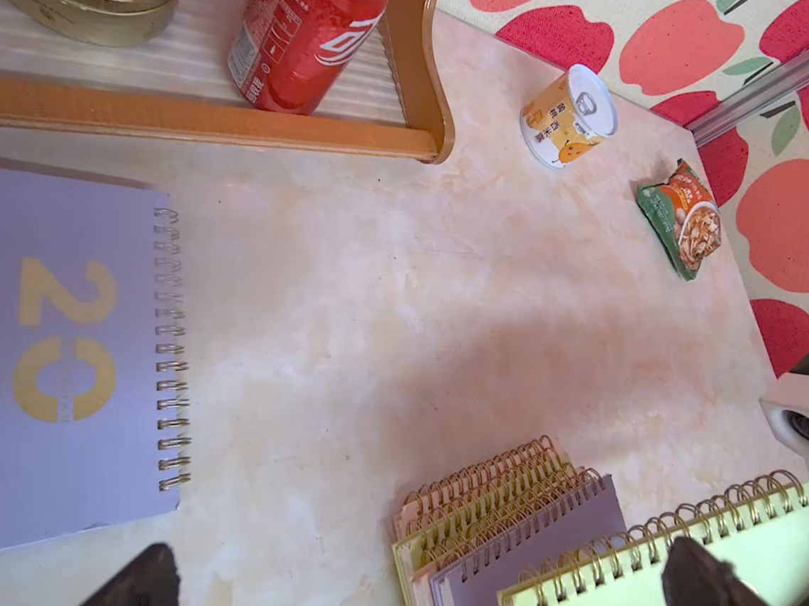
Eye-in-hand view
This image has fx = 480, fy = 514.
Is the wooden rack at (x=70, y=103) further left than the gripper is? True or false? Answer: true
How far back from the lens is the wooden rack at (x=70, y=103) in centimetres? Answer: 23.1
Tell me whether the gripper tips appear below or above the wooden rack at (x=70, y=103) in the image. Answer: below
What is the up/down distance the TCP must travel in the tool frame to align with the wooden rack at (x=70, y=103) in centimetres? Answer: up 6.0
